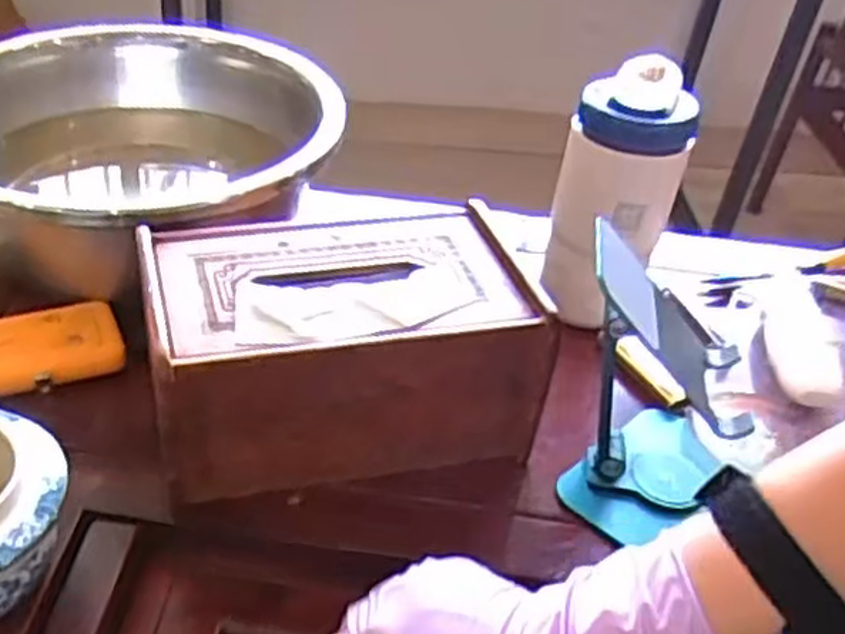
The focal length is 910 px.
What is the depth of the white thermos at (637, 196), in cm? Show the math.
Edges: (662, 53), (568, 324)
Actual size parallel to the image plane ≈ 19.9 cm
Size in the image = √((662 − 568)² + (324 − 53)²) = 287 px
Distance = focal length × actual size ÷ size in the image = 910 × 19.9 ÷ 287 = 63.1 cm
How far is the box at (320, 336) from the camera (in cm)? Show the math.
Edges: (147, 348), (557, 348)
Actual size parallel to the image plane ≈ 24.8 cm
Size in the image = 557 − 147 = 410 px
Distance = focal length × actual size ÷ size in the image = 910 × 24.8 ÷ 410 = 55.0 cm
